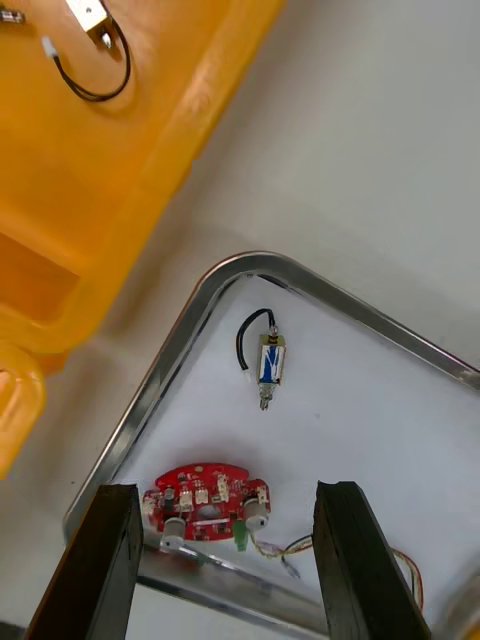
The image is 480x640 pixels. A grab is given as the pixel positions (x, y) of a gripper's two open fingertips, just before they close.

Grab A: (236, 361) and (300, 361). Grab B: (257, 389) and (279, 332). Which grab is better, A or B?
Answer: A

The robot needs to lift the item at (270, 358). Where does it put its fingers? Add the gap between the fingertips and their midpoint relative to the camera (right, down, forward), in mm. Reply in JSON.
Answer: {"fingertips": [[239, 366], [296, 367]], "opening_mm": 38, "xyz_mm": [25, 37, 260]}

